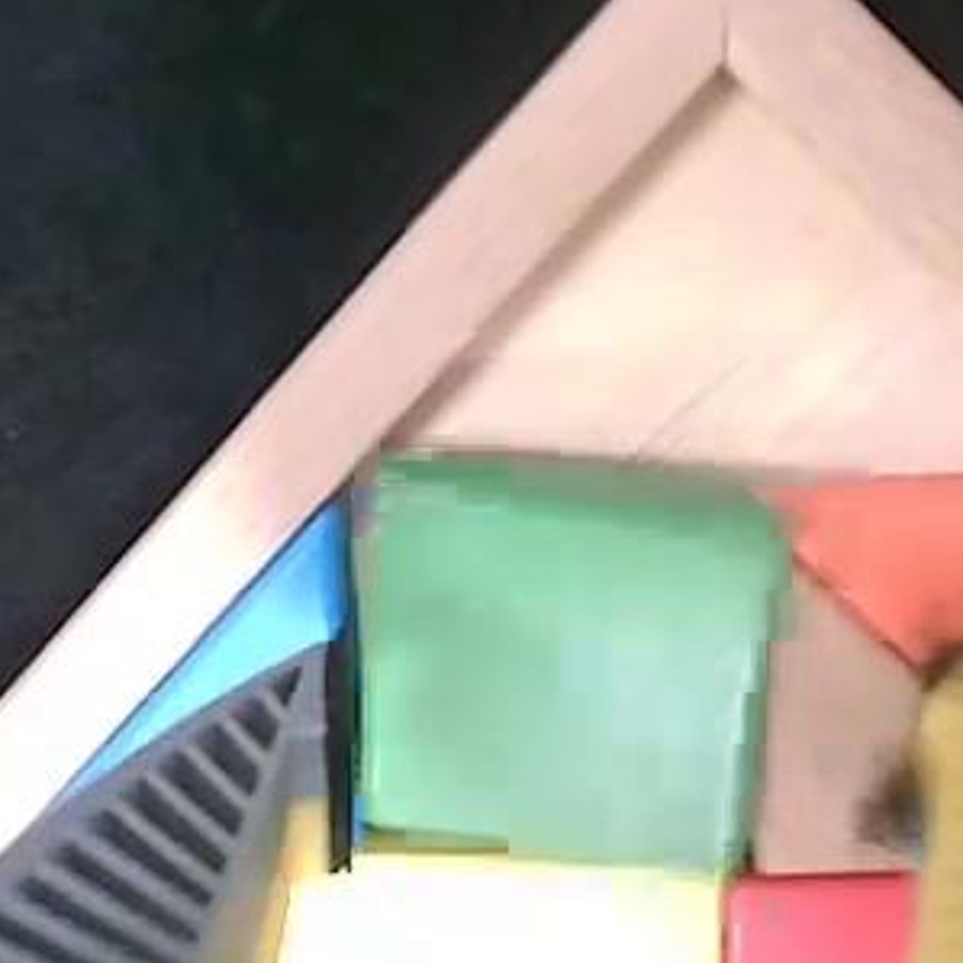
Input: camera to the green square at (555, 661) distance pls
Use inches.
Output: Approximately 5.0 inches
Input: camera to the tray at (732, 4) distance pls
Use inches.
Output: Approximately 4.3 inches
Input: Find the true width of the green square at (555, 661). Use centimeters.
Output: Approximately 3.5 centimeters
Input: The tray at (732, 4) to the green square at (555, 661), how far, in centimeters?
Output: Approximately 5.6 centimeters
